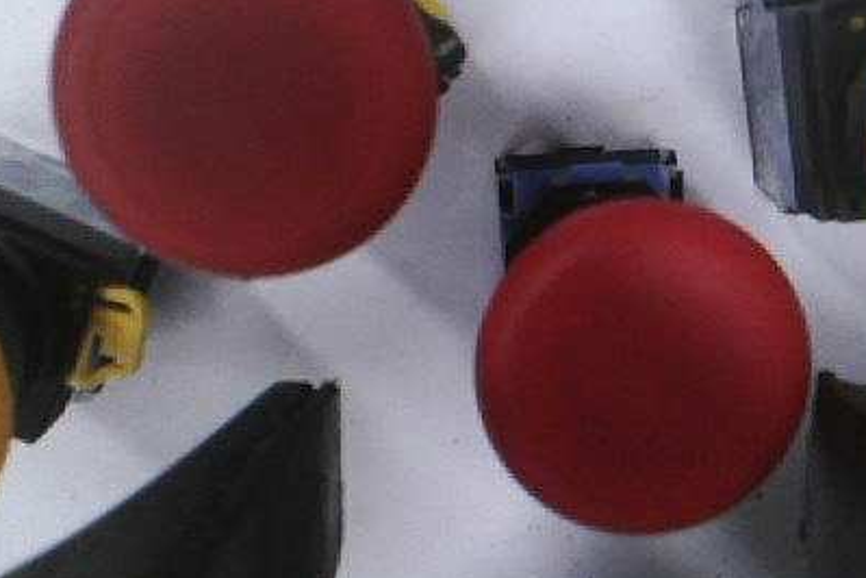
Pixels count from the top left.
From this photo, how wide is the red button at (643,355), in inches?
1.5 inches.
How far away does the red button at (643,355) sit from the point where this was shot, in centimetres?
11.8 centimetres.
